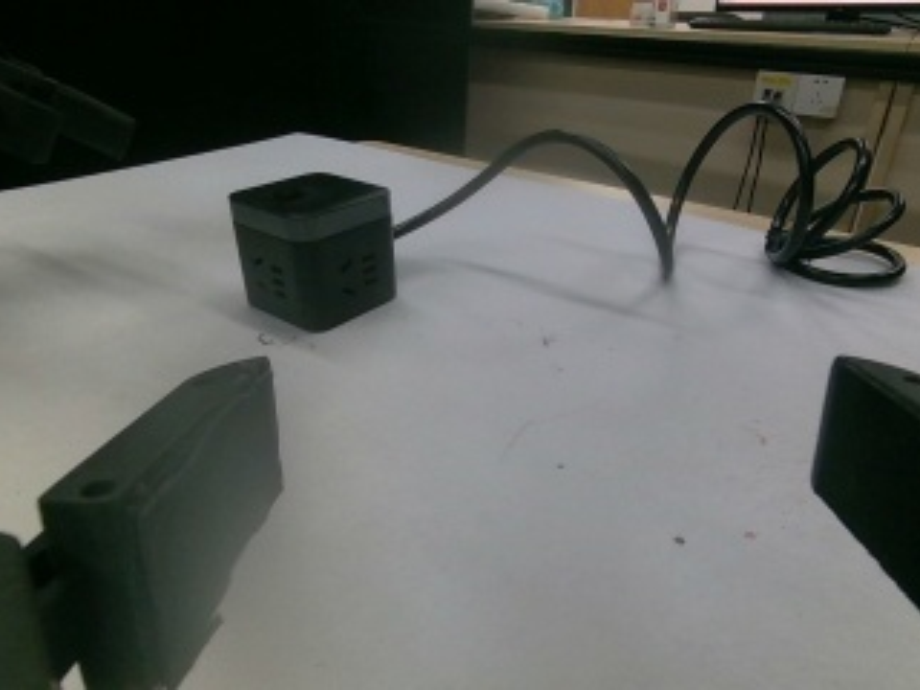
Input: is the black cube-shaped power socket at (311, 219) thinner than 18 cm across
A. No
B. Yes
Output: B
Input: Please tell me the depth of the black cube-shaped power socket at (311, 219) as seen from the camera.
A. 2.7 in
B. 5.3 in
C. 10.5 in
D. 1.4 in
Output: C
